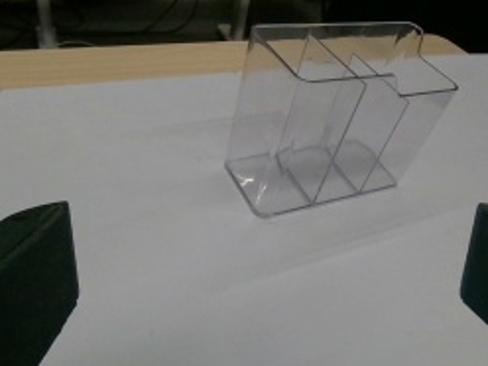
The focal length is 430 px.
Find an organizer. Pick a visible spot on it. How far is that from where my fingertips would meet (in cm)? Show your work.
Where the fingertips would meet: at (280, 224), depth ≈ 11.2 cm
Organizer: at (345, 97), depth ≈ 22.8 cm
Forward = object depth - fingertip depth = 22.8 - 11.2 = 11.6 cm
Right of the fingertips ≈ 4.5 cm
Down from the fingertips ≈ -6.6 cm
Straight-line distance = sqrt(forward^2 + right^2 + down^2) = sqrt(11.6^2 + 4.5^2 + (-6.6)^2) = 14.1 cm
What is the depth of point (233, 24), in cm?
176.6
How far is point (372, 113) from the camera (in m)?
0.248
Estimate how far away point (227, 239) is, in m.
0.265
